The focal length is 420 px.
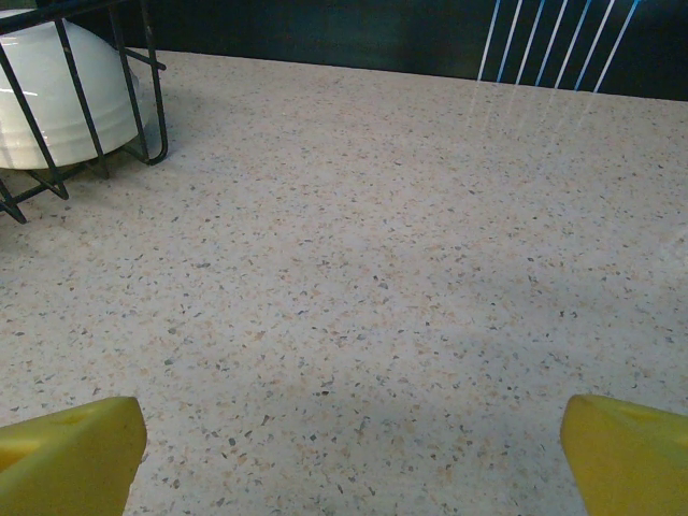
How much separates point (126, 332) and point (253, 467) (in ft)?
0.308

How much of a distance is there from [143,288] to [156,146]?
5.44 inches

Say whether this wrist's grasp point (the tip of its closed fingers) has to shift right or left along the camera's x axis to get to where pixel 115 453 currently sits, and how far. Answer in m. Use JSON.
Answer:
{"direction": "left", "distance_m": 0.048}

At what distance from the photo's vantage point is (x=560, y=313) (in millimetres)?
220

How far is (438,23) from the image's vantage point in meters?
0.384

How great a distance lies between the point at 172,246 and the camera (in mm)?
246

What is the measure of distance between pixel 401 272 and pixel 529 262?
0.077 metres

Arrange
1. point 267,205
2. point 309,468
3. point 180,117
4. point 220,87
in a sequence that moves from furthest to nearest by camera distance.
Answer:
point 220,87 > point 180,117 > point 267,205 > point 309,468

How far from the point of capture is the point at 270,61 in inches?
16.88

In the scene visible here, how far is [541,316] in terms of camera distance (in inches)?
8.62

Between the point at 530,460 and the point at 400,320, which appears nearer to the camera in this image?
the point at 530,460

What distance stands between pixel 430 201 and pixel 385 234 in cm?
4.7

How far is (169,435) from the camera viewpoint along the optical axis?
17.2cm

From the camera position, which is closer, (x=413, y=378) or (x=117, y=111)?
(x=413, y=378)

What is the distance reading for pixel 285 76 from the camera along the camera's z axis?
0.406m

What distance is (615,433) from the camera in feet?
0.251

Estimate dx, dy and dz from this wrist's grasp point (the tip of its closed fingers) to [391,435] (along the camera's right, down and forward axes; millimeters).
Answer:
(18, 38, 82)

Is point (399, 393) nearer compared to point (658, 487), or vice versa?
point (658, 487)

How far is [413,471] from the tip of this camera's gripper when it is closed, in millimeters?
91

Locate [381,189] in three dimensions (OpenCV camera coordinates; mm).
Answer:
(24, -50, 289)

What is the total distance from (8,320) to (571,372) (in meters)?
0.275

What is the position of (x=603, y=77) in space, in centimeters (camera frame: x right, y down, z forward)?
(24.3, -17.4, 39.2)

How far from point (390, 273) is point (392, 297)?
16 millimetres

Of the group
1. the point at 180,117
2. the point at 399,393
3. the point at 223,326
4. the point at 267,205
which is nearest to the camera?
the point at 399,393

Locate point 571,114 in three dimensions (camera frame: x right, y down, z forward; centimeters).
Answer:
(20.0, -13.1, 36.9)

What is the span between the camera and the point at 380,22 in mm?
391

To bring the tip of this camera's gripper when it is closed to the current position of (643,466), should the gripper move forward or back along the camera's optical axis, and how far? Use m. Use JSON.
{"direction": "back", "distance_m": 0.024}
